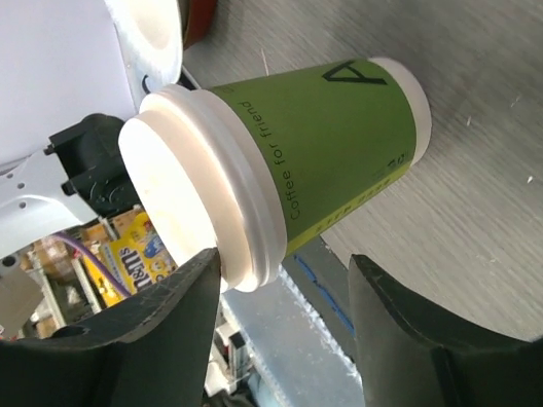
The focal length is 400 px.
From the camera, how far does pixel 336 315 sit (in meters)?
0.37

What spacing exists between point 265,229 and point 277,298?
38.6cm

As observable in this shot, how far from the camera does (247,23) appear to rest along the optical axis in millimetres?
297

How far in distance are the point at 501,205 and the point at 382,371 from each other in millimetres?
116

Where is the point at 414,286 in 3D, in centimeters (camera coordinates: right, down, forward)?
(9.2, 5.3, 25.2)

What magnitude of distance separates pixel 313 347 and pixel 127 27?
15.73 inches

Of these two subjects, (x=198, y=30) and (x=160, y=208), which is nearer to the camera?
(x=160, y=208)

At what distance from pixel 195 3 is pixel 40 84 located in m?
0.44

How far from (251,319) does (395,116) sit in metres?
0.56

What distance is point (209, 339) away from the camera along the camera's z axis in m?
0.13

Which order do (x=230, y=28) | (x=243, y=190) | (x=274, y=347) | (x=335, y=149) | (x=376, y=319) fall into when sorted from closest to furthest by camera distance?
(x=376, y=319) → (x=243, y=190) → (x=335, y=149) → (x=230, y=28) → (x=274, y=347)

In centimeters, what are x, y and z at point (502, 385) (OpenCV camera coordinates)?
(2.8, 2.2, 4.7)

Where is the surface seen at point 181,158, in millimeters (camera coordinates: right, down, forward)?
(-29, -15, 133)

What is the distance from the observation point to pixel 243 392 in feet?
3.43

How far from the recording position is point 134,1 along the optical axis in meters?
0.40

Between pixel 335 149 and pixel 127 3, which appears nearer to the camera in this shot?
pixel 335 149

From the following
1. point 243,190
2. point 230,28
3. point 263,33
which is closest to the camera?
point 243,190

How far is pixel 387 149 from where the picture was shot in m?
0.17

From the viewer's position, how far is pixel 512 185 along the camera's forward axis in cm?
16.4

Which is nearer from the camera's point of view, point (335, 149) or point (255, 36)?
point (335, 149)

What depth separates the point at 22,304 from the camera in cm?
89.5

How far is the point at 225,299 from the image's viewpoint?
79.8cm

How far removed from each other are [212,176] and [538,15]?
12.2 centimetres
